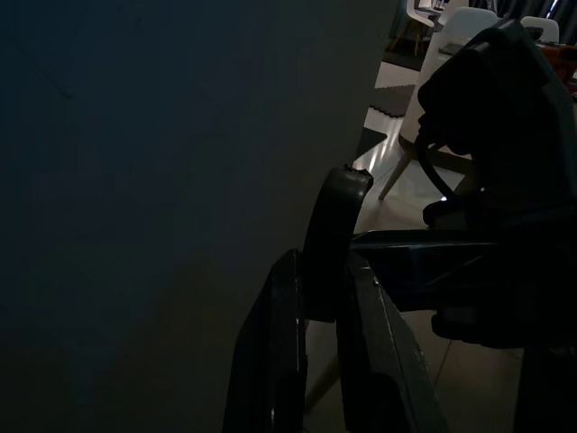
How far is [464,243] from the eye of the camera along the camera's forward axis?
0.119 meters

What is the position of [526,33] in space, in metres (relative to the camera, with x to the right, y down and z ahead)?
(0.097, -0.075, 0.143)

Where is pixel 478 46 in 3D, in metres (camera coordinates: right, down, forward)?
(0.079, -0.071, 0.147)

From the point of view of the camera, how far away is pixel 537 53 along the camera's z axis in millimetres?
142

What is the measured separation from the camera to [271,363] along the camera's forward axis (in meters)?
0.071

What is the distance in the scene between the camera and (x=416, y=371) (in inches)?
2.70

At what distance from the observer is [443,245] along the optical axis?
0.117 m

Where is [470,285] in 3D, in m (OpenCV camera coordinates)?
(0.062, 0.023, 0.121)

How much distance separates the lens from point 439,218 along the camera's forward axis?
6.00 inches

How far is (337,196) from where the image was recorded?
0.093 m

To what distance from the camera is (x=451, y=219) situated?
0.147 m

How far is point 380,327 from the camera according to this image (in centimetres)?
7.5

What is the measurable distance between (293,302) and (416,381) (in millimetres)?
30

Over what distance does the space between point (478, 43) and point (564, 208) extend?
0.076 meters

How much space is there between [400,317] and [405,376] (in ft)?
0.048
